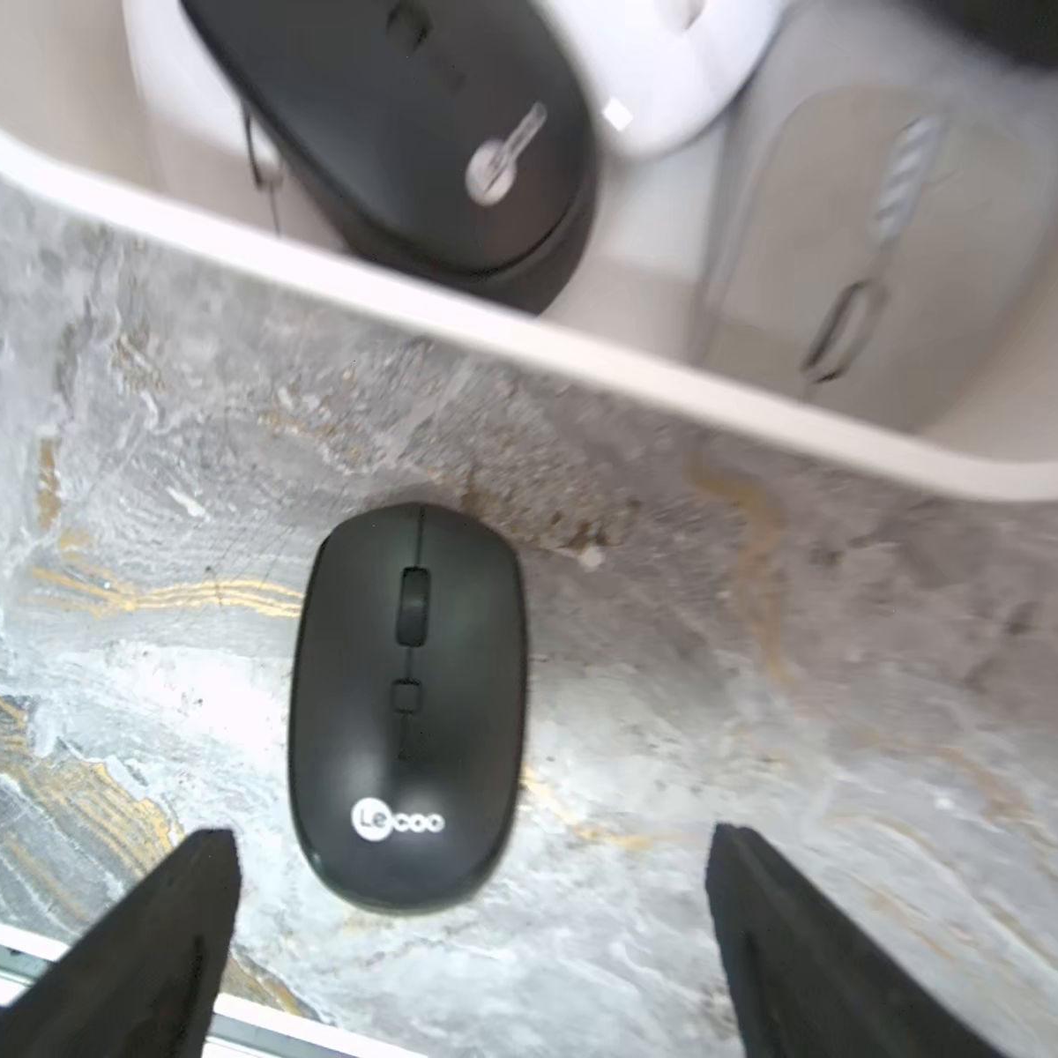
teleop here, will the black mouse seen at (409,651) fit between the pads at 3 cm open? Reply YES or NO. NO.
